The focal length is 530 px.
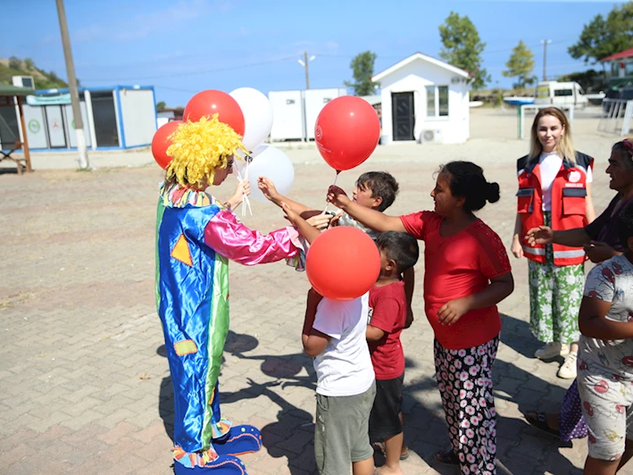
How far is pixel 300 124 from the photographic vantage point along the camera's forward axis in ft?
97.1

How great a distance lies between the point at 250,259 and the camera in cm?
288

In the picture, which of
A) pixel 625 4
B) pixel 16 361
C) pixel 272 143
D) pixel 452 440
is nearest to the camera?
pixel 452 440

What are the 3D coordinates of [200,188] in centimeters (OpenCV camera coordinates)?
(-64, -27, 296)

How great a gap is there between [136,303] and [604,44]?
7071 cm

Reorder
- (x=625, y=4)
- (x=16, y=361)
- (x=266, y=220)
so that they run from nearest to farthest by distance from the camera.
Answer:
(x=16, y=361)
(x=266, y=220)
(x=625, y=4)

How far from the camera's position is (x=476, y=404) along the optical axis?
2842 mm

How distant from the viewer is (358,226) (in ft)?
11.4

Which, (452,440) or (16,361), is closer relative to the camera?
(452,440)

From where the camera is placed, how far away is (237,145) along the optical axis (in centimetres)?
296

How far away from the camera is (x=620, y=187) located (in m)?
3.21

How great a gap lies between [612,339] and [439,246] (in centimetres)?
92

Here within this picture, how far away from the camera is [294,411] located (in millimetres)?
3993

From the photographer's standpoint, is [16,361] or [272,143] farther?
[272,143]

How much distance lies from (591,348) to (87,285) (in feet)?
20.7

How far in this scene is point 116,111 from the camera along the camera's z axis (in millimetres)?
29918

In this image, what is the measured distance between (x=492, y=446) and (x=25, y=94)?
21.6 metres

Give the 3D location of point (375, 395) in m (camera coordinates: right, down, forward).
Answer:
(0.33, 0.89, 2.99)

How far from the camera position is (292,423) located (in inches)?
151

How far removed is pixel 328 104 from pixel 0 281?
251 inches

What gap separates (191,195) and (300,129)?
27406 millimetres

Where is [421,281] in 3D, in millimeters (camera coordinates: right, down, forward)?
(1377, 577, 6959)
